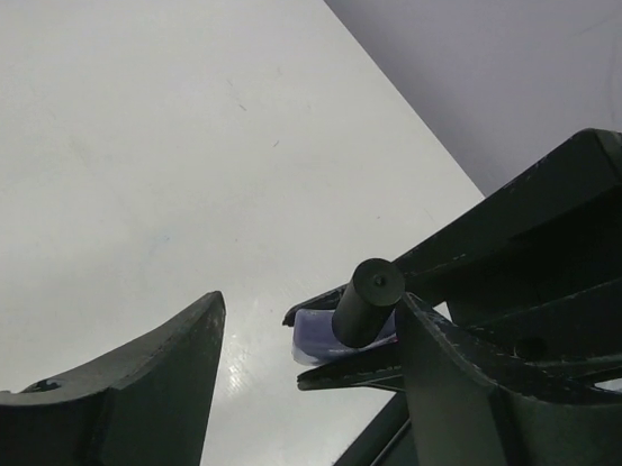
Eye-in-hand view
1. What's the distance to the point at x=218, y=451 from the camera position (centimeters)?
41.7 cm
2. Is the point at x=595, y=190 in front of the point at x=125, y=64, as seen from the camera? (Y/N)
Y
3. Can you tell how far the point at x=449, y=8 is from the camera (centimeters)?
69.8 cm
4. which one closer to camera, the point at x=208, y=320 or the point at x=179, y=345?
The point at x=179, y=345
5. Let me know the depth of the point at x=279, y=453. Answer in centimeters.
44.0 cm
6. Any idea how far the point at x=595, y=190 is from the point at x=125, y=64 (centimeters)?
57.2 cm
